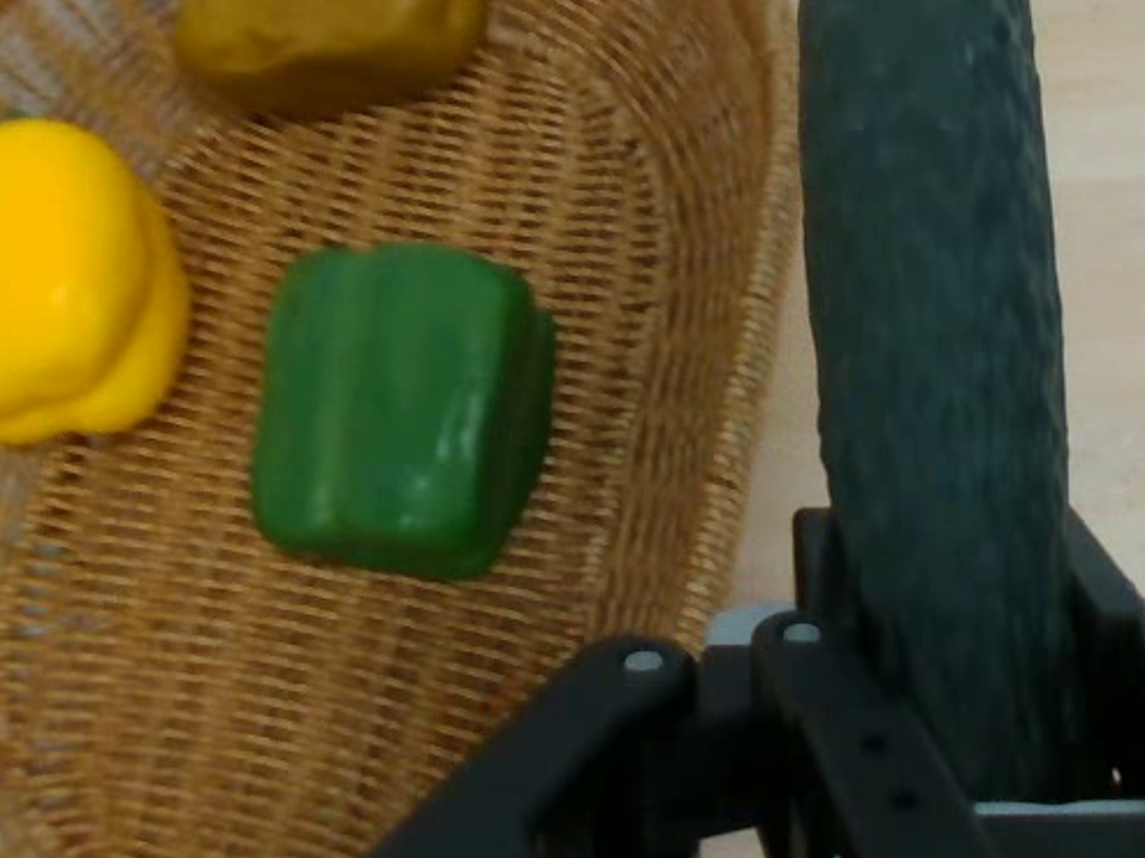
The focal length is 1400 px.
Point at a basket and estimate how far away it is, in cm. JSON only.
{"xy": [671, 149], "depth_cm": 40.3}
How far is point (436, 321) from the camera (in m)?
0.33
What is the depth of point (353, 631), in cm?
37.2
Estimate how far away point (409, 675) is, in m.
0.37
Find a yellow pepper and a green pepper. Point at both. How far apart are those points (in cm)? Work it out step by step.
Yellow pepper: pixel (54, 288), depth ≈ 34.8 cm
Green pepper: pixel (402, 416), depth ≈ 32.6 cm
Offset in the image plane ≈ 9.5 cm
Depth offset = 34.8 − 32.6 = 2.2 cm
Total distance = √(offset in the image plane² + depth offset²) = √(9.5² + 2.2²) = 9.8 cm
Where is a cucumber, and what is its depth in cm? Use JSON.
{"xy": [935, 314], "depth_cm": 15.2}
